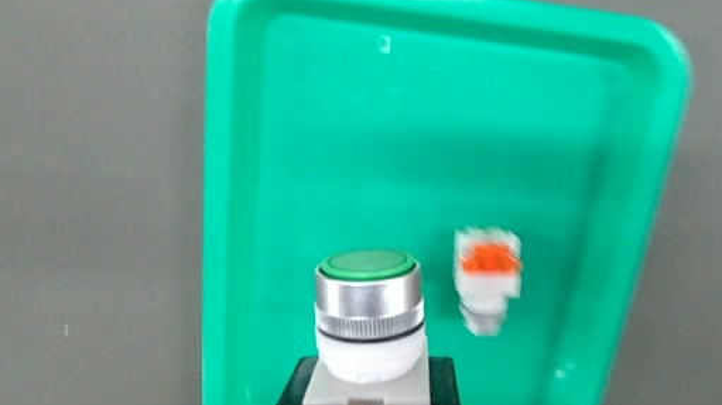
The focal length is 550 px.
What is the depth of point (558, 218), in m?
0.353
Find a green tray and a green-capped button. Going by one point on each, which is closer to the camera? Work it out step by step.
Green tray: at (386, 115), depth ≈ 33.1 cm
Green-capped button: at (361, 264), depth ≈ 14.8 cm
Comparison: 14.8 < 33.1
Closer: green-capped button
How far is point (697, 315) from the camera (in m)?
0.378
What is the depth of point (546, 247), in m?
0.359
